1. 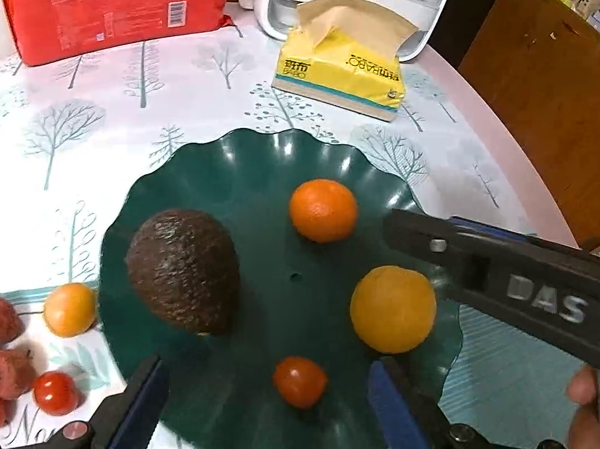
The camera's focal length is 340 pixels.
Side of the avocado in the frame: left.
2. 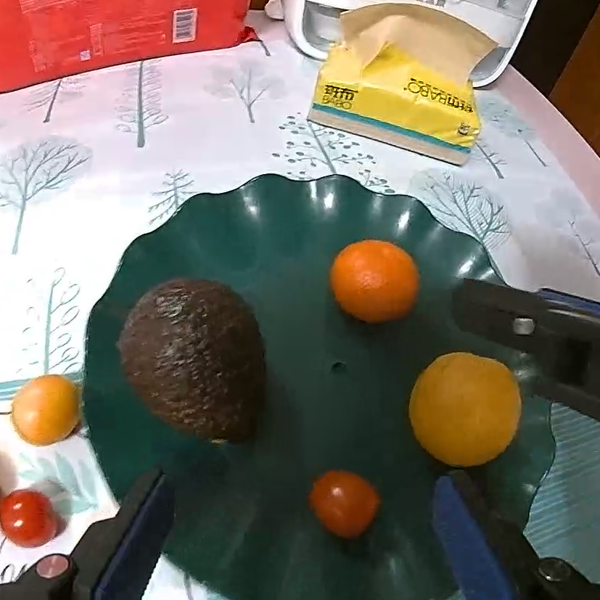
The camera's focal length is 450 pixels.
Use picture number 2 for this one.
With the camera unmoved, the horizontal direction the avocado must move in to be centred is right.
